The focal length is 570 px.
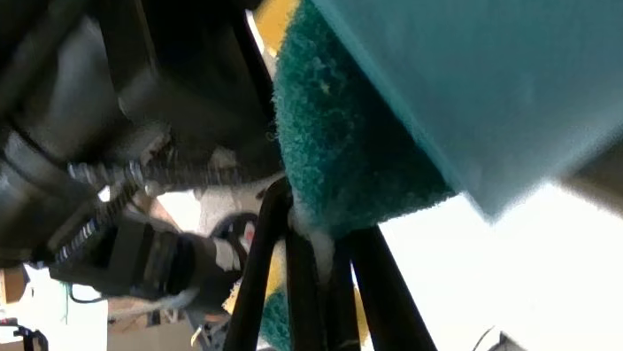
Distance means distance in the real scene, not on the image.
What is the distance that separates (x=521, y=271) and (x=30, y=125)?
0.912 feet

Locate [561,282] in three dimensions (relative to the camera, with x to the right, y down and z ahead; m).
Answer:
(0.136, 0.059, 0.322)

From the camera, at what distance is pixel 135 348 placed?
6.801ft

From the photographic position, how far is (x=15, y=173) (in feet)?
0.612

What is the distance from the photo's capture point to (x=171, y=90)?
157 millimetres

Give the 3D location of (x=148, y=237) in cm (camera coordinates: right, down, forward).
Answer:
(-15.0, 5.6, 50.8)

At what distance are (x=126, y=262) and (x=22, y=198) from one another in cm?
31.1

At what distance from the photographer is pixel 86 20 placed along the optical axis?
16.7 cm

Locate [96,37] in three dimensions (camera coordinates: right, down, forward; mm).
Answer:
(-64, -41, 168)

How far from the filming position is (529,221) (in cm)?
33.6

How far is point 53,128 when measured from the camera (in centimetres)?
18.0

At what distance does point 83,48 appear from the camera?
0.169m

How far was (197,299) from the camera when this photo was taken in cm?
56.6

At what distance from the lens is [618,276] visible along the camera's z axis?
29.5 centimetres
